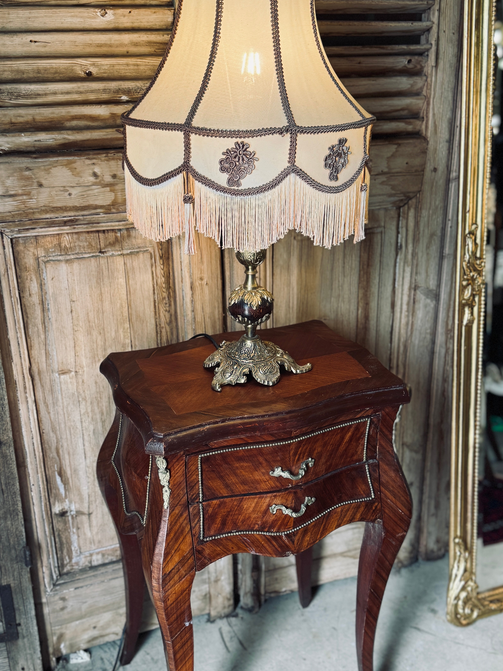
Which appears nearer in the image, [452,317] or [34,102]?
[34,102]

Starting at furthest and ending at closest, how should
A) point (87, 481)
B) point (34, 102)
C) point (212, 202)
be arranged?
point (87, 481), point (34, 102), point (212, 202)

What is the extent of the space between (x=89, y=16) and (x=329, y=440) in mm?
1020

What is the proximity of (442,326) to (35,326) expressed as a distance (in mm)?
1139

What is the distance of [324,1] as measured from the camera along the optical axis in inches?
64.8

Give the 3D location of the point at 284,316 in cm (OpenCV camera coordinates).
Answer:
(9, -5, 186)

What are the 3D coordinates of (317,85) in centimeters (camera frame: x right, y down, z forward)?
(12, -44, 125)

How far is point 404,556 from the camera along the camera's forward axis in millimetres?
2190

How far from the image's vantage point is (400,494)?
4.94 ft

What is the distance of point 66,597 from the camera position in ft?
5.91

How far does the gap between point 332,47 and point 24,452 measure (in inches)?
48.3

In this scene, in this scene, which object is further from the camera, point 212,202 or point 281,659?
point 281,659

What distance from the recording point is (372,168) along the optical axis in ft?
5.87

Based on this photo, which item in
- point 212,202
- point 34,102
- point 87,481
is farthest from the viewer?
point 87,481

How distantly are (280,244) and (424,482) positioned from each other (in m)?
0.90

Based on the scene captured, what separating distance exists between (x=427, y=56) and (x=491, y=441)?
1575mm

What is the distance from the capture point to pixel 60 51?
4.91 ft

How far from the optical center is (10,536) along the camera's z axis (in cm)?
167

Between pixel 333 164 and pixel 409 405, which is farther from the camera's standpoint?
pixel 409 405

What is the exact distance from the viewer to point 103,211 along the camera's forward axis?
1616 mm

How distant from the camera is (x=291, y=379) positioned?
4.67 ft

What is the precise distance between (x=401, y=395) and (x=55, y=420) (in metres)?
0.85

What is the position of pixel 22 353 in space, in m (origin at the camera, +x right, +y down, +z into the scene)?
(-0.54, 0.04, 1.63)
